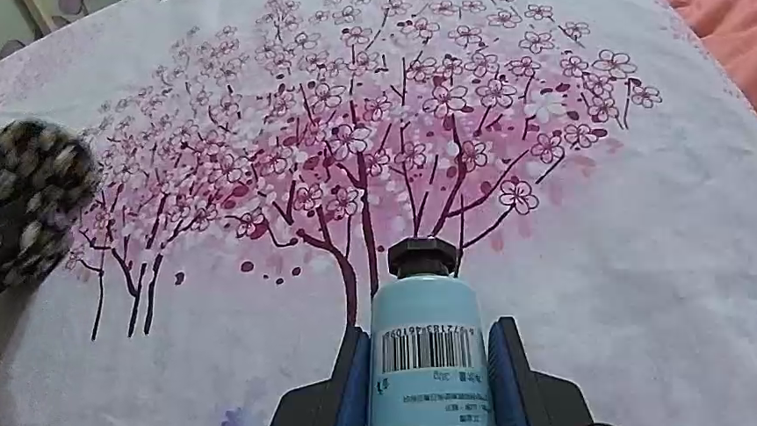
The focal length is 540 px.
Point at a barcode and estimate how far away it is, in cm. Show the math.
Position in the image: (412, 348)
Endpoints: (381, 350), (477, 344)
Apparent span = √((477 - 381)² + (350 - 344)²) = 96 px
Real span ≈ 2.0 cm
Distance = focal length · real span / apparent span = 540 · 2.0 / 96 = 11.2 cm
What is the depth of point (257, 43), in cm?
24.9
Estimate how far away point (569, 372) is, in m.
0.125
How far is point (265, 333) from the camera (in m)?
0.147
